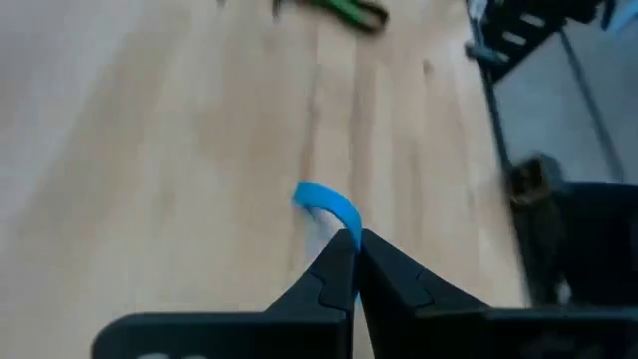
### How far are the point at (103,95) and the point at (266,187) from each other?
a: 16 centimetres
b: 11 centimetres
a: 16 centimetres

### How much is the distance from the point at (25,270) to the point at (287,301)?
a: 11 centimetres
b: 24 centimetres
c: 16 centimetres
b: 24 centimetres

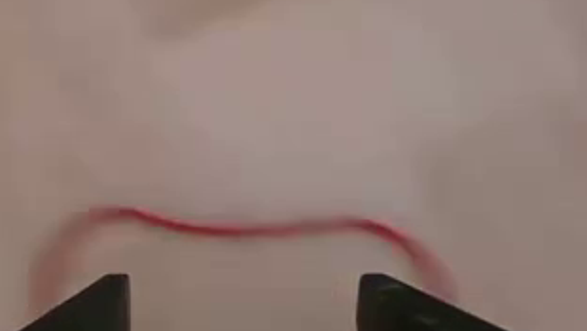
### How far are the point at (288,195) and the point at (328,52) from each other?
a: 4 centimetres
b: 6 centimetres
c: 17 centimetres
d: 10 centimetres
a: 4 centimetres

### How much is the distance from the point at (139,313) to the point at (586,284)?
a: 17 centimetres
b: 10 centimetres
b: 10 centimetres

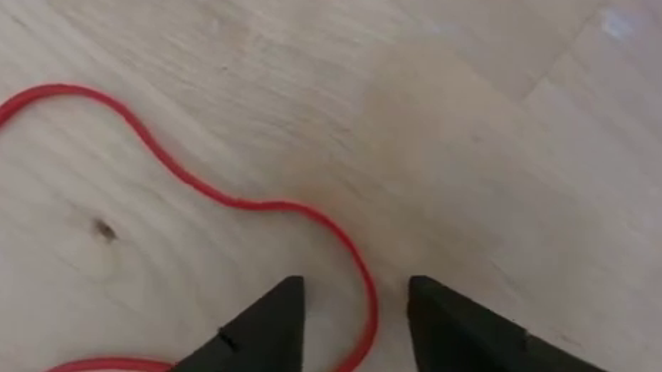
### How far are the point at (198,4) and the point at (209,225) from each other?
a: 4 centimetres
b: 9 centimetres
a: 4 centimetres

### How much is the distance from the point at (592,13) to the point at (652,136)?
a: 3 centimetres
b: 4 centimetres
a: 3 centimetres

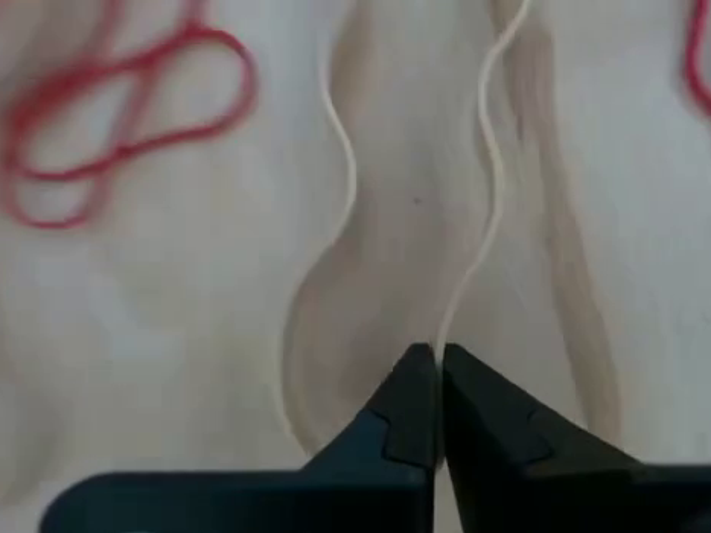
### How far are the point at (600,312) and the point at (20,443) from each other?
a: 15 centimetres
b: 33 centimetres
a: 15 centimetres

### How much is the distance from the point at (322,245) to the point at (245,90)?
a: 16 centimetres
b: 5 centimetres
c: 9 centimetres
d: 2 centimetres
b: 5 centimetres

